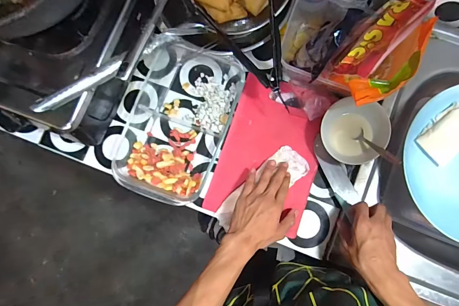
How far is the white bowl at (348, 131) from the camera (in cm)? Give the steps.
Endpoints: (320, 131), (391, 131)
Actual size ≈ 12.7 cm
Apparent size = 391 - 320 = 71 px
Focal length ≈ 280 px
Depth = focal length · actual size / apparent size = 280 · 12.7 / 71 = 50.1 cm
